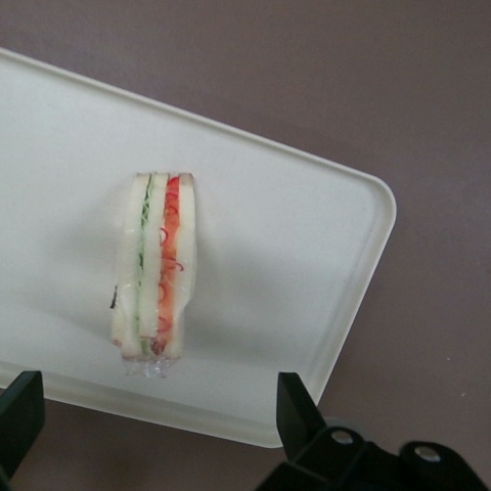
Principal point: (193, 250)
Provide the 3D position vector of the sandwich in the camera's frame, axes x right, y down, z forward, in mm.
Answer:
-24, 13, 264
